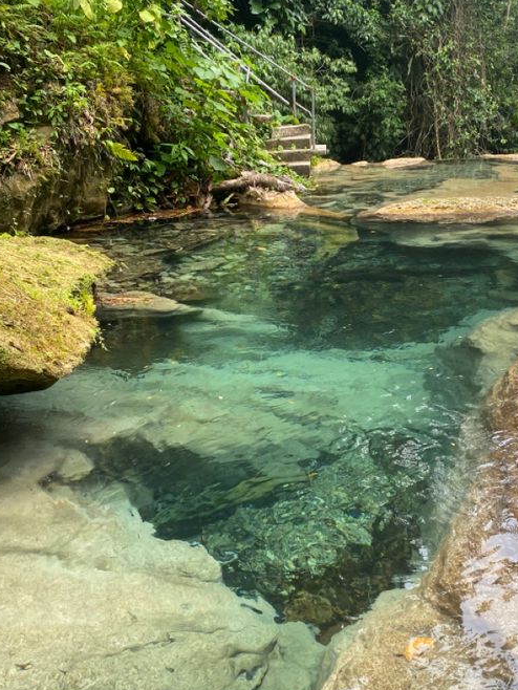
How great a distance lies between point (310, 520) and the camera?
2827 mm

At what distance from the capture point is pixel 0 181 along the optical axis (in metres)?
5.13

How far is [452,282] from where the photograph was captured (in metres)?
5.86

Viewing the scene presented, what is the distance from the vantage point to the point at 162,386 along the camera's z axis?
12.7ft

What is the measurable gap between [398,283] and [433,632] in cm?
402

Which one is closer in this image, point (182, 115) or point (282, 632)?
point (282, 632)

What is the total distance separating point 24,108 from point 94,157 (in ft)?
2.49

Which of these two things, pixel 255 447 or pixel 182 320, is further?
pixel 182 320

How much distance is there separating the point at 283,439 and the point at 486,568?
4.15 ft

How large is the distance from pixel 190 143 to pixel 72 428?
4.71 meters

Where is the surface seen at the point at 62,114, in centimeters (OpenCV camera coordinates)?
(-165, -194, 557)

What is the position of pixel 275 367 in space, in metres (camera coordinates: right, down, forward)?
(0.11, 0.14, 4.22)

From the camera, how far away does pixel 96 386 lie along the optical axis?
3.82 meters

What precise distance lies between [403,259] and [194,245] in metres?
2.09

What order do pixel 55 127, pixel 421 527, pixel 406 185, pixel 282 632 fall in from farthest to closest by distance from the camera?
pixel 406 185 → pixel 55 127 → pixel 421 527 → pixel 282 632

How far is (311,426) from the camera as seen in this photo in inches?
139

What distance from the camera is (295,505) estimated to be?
9.58 feet

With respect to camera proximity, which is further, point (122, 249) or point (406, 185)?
point (406, 185)

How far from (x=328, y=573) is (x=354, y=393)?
4.79 feet

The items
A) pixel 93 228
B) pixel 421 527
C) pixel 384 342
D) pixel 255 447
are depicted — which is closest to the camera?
pixel 421 527

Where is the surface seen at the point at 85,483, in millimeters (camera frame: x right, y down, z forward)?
(-745, 595, 2934)

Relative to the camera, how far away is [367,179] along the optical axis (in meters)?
11.2

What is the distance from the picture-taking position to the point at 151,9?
6.28 metres
